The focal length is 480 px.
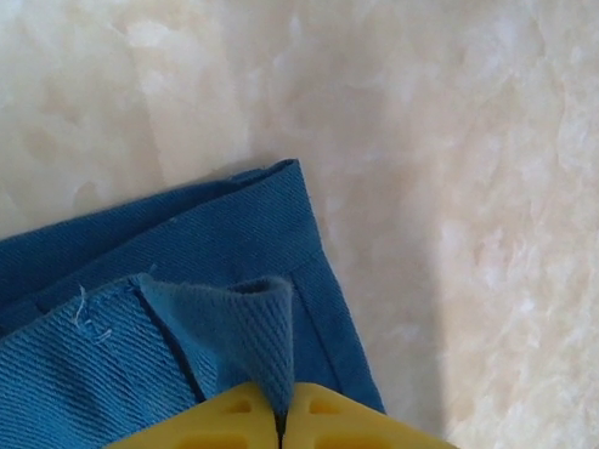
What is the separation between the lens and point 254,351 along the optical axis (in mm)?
88

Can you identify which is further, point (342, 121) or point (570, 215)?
point (570, 215)

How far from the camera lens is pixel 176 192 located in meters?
0.171

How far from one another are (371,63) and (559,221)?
0.502 feet

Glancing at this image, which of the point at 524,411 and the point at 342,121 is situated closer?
the point at 342,121

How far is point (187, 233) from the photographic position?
172 millimetres

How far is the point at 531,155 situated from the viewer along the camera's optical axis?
0.814 ft

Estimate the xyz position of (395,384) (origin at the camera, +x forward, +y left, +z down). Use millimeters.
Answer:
(249, -50, 83)

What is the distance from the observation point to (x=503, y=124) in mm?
234

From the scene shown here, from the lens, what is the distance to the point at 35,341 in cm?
14.5

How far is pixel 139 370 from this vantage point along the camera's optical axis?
158 mm

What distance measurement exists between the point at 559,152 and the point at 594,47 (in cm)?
5.4

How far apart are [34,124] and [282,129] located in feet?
0.282

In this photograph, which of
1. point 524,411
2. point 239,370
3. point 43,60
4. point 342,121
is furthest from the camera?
point 524,411

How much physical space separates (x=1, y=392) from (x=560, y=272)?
284 millimetres

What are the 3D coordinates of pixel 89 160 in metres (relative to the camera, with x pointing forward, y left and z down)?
(0.157, 0.071, -0.021)

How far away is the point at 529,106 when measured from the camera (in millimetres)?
239

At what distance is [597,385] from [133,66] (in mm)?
357

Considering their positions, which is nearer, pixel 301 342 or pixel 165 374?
pixel 165 374

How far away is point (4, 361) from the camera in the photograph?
0.465 ft

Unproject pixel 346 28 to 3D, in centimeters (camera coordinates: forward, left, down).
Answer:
(18.6, -1.8, -7.6)

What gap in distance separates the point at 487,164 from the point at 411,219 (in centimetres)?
5.0

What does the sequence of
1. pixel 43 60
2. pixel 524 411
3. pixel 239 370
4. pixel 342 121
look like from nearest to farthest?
pixel 239 370, pixel 43 60, pixel 342 121, pixel 524 411
